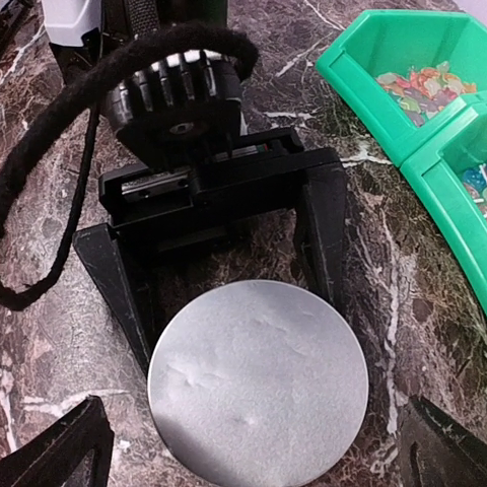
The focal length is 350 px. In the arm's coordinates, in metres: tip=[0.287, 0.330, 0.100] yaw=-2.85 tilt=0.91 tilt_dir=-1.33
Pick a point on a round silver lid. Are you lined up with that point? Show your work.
Round silver lid: at (259, 379)
Where the gripper would land, going straight down: (251, 418)
Gap right in the picture ≈ 0.003 m
Gap up in the picture ≈ 0.014 m
Picture right, in the arm's axes = (cos(yaw), sin(yaw)) = (cos(-2.85), sin(-2.85)) = (-0.958, -0.287)
Picture up, in the arm's axes = (-sin(yaw), cos(yaw)) = (0.287, -0.958)
Move = gap right × picture right + gap up × picture up = 0.003 × (-0.958, -0.287) + 0.014 × (0.287, -0.958) = (0.001, -0.014) m
New position = tip + move = (0.287, 0.330) + (0.001, -0.014) = (0.288, 0.316) m
Distance to move = √(0.001² + (-0.014)²) = 0.014 m
Lined up (within 0.02 m)? 0.014 < 0.02, so yes
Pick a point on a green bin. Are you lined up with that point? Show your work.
Green bin: at (386, 41)
Where the gripper would land, going straight down: (251, 418)
Gap right in the picture ≈ 0.119 m
Gap up in the picture ≈ 0.274 m
Picture right, in the arm's axes = (cos(yaw), sin(yaw)) = (cos(-2.85), sin(-2.85)) = (-0.958, -0.287)
Picture up, in the arm's axes = (-sin(yaw), cos(yaw)) = (0.287, -0.958)
Move = gap right × picture right + gap up × picture up = 0.119 × (-0.958, -0.287) + 0.274 × (0.287, -0.958) = (-0.035, -0.297) m
New position = tip + move = (0.287, 0.330) + (-0.035, -0.297) = (0.252, 0.033) m
Distance to move = √((-0.035)² + (-0.297)²) = 0.299 m
Lined up (within 0.02 m)? 0.299 ≥ 0.02, so no
